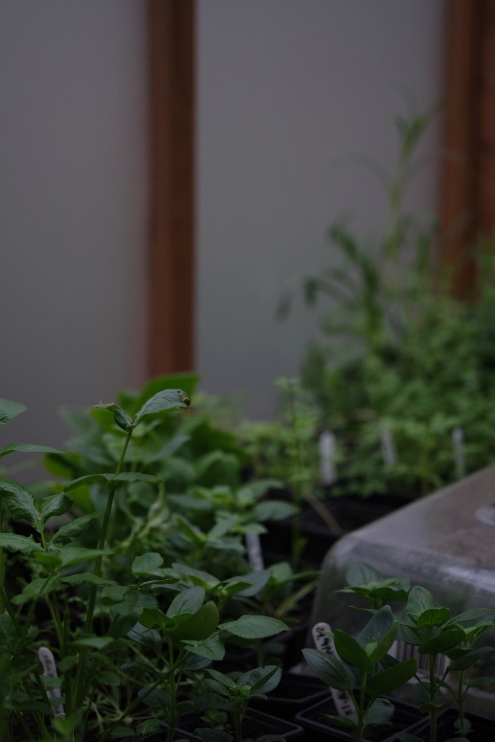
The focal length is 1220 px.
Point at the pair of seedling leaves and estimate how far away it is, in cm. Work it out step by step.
Location: (367, 666)
Endpoints: (355, 728), (375, 611)
Span in pixels = √((375 − 355)² + (728 − 611)²) = 119 px
Actual span ≈ 8.8 cm
Distance from the camera = focal length × actual span / span in pixels = 1220 × 8.8 / 119 = 90.2 cm
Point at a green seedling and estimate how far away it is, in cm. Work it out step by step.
Location: (374, 585)
Endpoints: (346, 577), (407, 594)
Span in pixels = √((407 − 346)² + (594 − 577)²) = 63 px
Actual span ≈ 5.1 cm
Distance from the camera = focal length × actual span / span in pixels = 1220 × 5.1 / 63 = 98.8 cm
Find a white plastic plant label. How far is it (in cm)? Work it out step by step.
Location: (330, 649)
Endpoints: (318, 623), (349, 718)
Span in pixels = √((349 − 318)² + (718 − 623)²) = 100 px
Actual span ≈ 8.4 cm
Distance from the camera = focal length × actual span / span in pixels = 1220 × 8.4 / 100 = 102.5 cm
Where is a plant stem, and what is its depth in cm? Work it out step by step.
Location: (99, 573)
Endpoints: (76, 704), (127, 430)
Span in pixels = √((127 − 76)² + (704 − 430)²) = 279 px
Actual span ≈ 20.5 cm
Distance from the camera = focal length × actual span / span in pixels = 1220 × 20.5 / 279 = 89.6 cm
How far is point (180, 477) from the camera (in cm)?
135.9
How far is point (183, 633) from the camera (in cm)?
89.5
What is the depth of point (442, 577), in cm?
110.5
